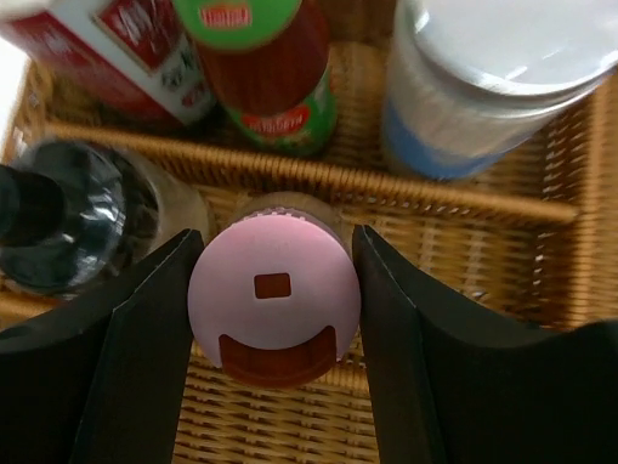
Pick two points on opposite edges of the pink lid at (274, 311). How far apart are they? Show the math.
Actual span ≈ 4.3 cm
Opposite edges: (274, 213), (274, 385)
Span in the image = 385 - 213 = 172 px
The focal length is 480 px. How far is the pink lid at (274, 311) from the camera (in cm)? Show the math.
Depth = focal length × actual span / span in the image = 480 × 4.3 / 172 = 12.0 cm
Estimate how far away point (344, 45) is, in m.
0.28
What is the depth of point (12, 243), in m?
0.14
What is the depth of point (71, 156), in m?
0.17
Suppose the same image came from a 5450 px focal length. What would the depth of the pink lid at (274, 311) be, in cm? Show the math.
Depth = focal length × actual span / span in the image = 5450 × 4.3 / 172 = 136.2 cm
